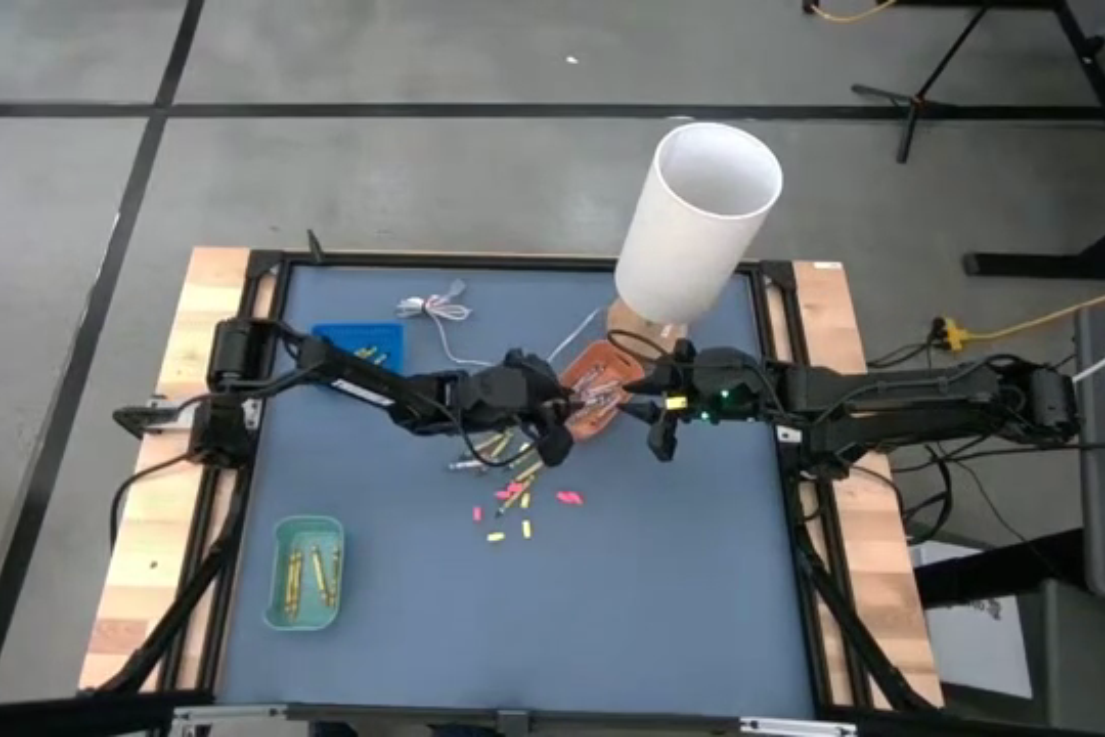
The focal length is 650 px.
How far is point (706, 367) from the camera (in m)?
0.810
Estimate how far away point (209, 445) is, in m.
0.909
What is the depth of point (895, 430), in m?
0.846
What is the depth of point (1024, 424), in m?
0.702
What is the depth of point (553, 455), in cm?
89.6
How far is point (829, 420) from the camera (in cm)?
80.7
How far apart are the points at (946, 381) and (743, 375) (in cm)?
21.5
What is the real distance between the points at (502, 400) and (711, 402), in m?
0.284
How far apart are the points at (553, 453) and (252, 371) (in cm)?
40.3
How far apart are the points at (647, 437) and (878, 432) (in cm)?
30.5
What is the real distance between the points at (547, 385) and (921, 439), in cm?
48.2
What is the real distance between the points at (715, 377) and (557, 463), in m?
0.251
